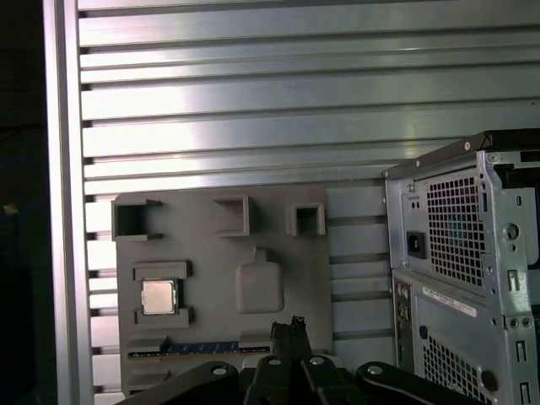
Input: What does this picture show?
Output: A robot gripper is above a ribbed metal surface holding a grey fixture with computer parts, next to an open metal computer case.
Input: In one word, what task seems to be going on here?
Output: Assembly
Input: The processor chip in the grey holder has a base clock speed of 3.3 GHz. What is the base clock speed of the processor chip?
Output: The processor chip's base clock speed is 3.3 GHz.
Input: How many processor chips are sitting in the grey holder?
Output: Just one
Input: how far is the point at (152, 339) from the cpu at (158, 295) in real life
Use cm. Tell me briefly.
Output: The straight-line distance between the cpu at (158, 295) and the point at (152, 339) is 4.7 centimeters.
